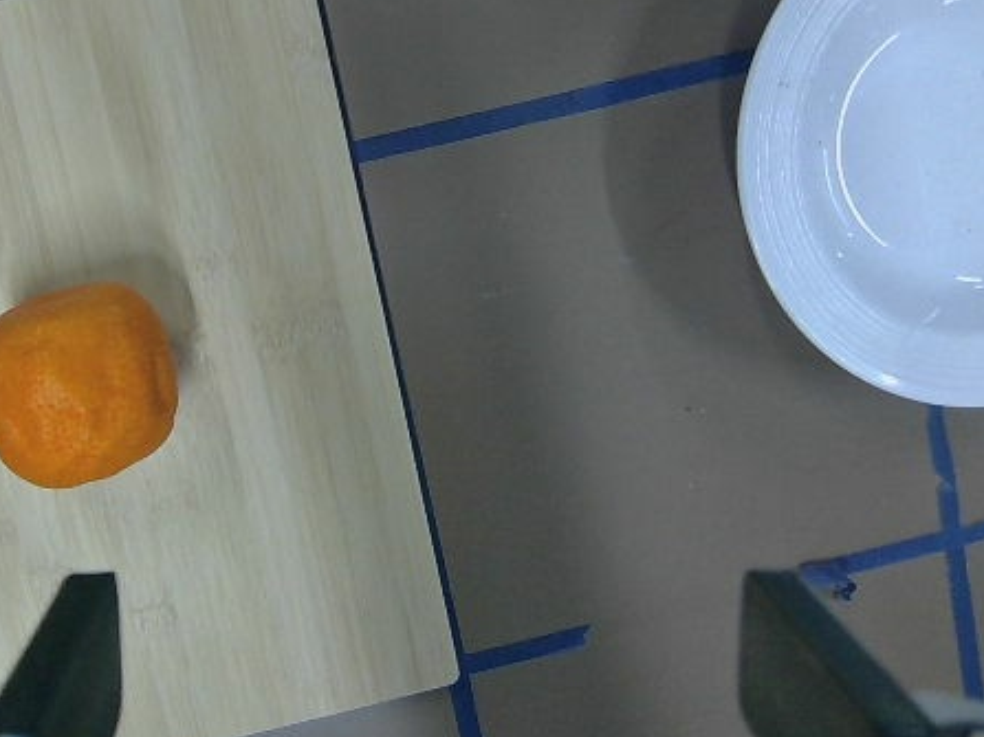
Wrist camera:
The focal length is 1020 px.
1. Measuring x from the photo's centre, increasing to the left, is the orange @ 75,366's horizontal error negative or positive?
Positive.
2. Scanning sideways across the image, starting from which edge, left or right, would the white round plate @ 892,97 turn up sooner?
Right.
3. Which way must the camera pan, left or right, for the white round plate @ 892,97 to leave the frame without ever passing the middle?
Left.
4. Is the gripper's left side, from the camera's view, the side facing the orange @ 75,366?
Yes.
